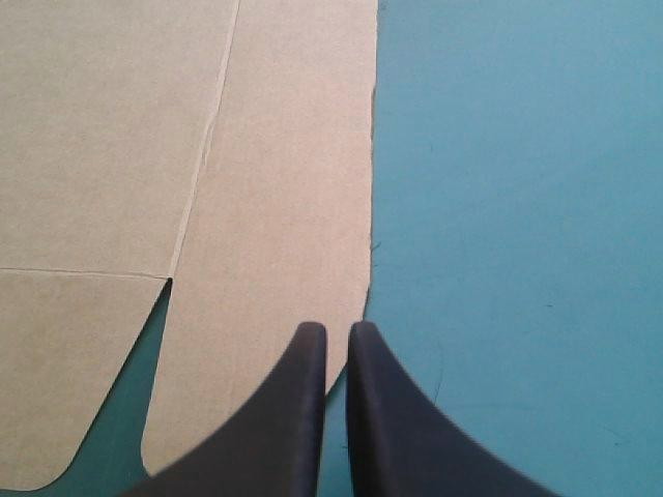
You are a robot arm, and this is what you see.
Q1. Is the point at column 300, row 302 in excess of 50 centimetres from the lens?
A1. No

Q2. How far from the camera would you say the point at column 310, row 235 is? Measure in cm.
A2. Maybe 25.9 centimetres.

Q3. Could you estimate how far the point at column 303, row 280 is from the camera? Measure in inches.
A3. The camera is 9.8 inches from the point at column 303, row 280.

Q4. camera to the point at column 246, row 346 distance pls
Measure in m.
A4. It's 0.234 metres away.

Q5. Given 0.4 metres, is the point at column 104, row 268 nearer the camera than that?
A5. Yes

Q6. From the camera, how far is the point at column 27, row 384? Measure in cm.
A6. Approximately 22.6 centimetres.

